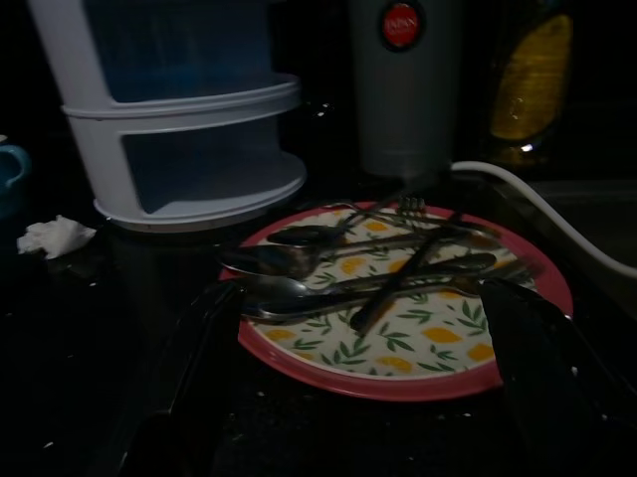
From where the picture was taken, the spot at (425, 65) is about 42 cm away.
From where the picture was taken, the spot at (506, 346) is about 9 cm away.
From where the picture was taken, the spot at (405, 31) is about 40 cm away.
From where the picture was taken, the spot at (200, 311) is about 9 cm away.
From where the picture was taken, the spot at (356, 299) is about 25 cm away.
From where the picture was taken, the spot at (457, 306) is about 25 cm away.
